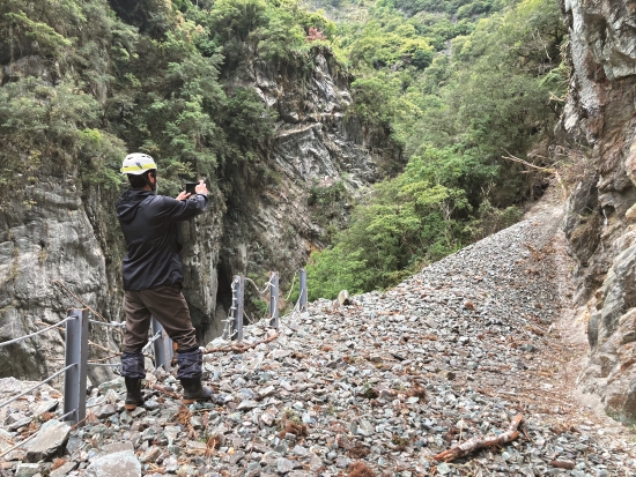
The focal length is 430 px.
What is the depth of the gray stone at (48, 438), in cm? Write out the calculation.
Edges: (64, 421), (32, 462)
Real size ≈ 34.7 cm
Apparent size = √((64 − 32)² + (462 − 421)²) = 52 px
Distance from the camera = focal length × real size / apparent size = 430 × 34.7 / 52 = 286.9 cm
